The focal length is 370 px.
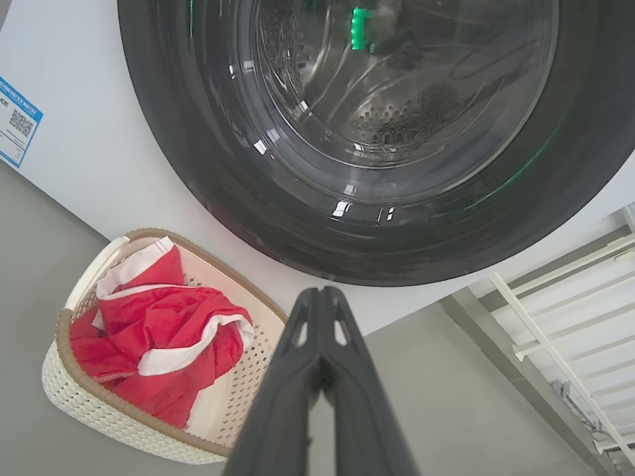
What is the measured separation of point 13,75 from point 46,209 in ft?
0.544

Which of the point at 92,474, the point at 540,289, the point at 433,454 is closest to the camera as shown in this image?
the point at 92,474

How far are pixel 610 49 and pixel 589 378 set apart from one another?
5.713 feet

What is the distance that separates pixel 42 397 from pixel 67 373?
0.076 metres

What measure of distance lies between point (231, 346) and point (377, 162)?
0.302 meters

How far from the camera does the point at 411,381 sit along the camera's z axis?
1029 millimetres

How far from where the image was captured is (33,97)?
0.416 m

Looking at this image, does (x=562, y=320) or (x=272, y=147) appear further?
(x=562, y=320)

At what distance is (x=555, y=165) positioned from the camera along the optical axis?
1.239ft

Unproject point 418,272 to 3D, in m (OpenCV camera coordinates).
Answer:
(0.128, 0.043, 0.449)

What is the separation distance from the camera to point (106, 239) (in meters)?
0.527

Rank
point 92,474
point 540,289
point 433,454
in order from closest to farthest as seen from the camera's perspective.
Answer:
point 92,474 → point 433,454 → point 540,289

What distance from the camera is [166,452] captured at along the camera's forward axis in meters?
0.400

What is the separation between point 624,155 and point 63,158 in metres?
0.625

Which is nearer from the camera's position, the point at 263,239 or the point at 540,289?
the point at 263,239

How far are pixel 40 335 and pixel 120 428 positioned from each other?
0.475ft

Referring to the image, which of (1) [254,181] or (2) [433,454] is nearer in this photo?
(1) [254,181]

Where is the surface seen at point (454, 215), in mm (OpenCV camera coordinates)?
(167, -27, 438)

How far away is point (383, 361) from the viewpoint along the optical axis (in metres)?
0.938

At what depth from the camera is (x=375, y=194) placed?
0.464 meters

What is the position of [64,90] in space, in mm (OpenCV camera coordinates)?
(-283, -167, 407)

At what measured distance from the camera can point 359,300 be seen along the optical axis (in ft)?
1.696

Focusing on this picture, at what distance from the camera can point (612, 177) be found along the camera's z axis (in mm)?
342
